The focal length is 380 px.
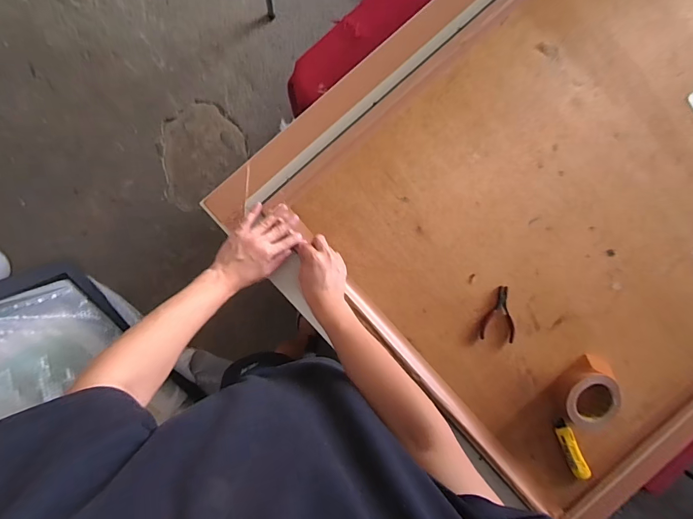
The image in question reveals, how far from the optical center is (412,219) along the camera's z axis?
719 millimetres

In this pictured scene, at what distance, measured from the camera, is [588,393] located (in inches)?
30.59

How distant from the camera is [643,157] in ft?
2.479

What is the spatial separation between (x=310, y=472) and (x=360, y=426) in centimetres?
10.5

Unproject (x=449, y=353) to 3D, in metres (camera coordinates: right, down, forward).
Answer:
(0.208, 0.189, 0.761)

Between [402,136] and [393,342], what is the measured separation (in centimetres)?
38.6

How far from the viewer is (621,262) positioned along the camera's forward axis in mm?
772

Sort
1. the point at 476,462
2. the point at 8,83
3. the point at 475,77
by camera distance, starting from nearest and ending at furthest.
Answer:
the point at 475,77, the point at 476,462, the point at 8,83

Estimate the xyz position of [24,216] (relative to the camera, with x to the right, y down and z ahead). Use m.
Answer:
(-1.105, -0.149, 1.297)

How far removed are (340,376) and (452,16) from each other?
655mm

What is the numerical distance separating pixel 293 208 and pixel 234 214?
0.349 ft

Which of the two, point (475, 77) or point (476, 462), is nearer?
point (475, 77)

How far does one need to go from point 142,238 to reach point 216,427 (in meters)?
1.171

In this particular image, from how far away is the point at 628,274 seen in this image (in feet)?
2.547

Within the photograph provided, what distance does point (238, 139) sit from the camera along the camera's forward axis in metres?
1.367

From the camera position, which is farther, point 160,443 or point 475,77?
point 475,77

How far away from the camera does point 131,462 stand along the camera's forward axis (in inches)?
11.31

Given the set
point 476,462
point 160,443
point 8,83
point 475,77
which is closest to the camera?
point 160,443

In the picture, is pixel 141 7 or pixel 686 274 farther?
pixel 141 7

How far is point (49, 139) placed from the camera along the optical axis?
1.285 meters

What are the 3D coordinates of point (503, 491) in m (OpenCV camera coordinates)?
(0.324, 0.480, 0.783)

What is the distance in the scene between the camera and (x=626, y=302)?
0.786m

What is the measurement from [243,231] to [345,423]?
343 millimetres
